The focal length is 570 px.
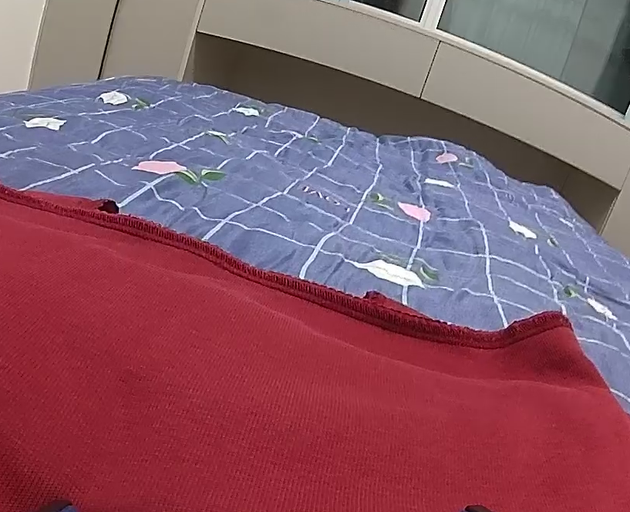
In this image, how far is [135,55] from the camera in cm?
171.9

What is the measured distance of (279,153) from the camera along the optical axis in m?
0.74

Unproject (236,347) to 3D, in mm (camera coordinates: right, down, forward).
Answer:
(-28, 32, 203)

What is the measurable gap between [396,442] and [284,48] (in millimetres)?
1656

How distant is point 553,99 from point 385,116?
0.53 m

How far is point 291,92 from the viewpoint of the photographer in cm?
182.8

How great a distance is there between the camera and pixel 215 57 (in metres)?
1.81

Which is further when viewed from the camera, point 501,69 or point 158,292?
point 501,69

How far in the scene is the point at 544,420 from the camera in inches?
8.44

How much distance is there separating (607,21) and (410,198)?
2131mm

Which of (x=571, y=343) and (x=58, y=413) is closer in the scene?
(x=58, y=413)

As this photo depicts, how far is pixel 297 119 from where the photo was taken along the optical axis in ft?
3.64

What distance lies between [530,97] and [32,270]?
1.67 metres

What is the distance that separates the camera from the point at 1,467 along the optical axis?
13.3 centimetres

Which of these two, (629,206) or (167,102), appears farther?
(629,206)

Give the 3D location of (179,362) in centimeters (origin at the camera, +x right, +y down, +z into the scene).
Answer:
(-4.5, 3.5, 18.8)

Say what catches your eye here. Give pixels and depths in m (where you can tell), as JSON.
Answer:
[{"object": "bedspread", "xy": [455, 213]}, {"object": "red garment", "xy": [183, 382], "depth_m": 0.180}]

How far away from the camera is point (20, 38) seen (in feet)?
5.37
